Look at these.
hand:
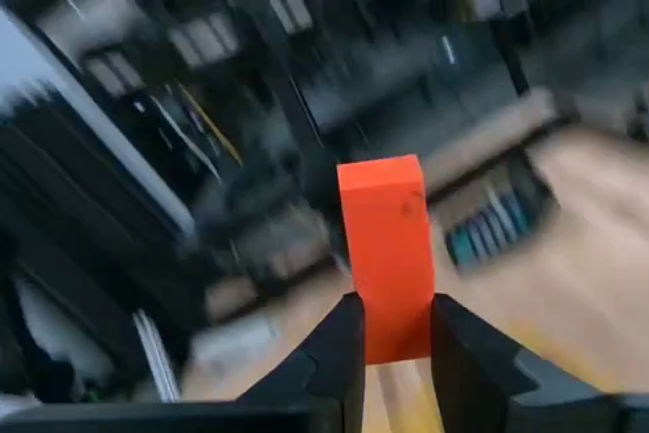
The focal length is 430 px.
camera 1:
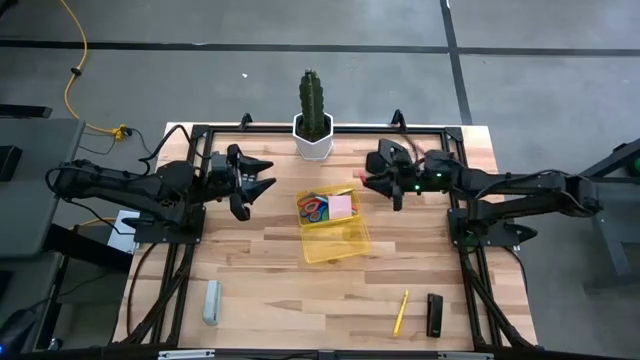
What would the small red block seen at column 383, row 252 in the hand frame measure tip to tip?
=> Approximately 5.1 cm.
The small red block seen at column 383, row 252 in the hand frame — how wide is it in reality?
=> Approximately 2.0 cm.
